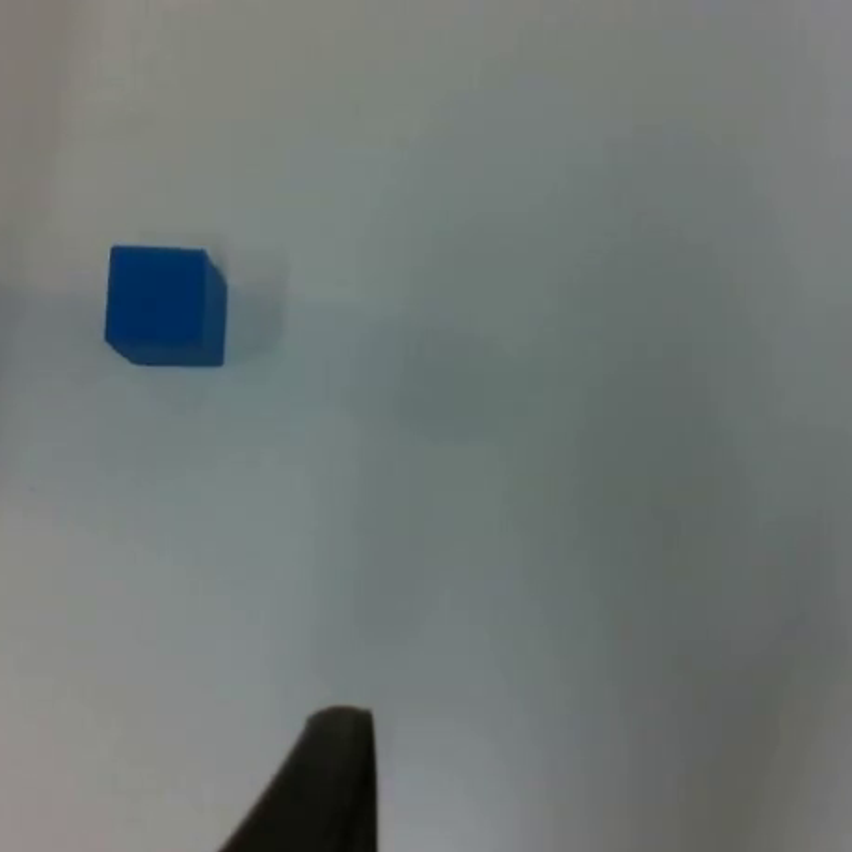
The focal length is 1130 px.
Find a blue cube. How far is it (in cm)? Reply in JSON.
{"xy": [166, 307], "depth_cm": 35.3}
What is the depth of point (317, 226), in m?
0.390
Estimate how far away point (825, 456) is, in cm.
36.8
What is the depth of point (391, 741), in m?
0.361
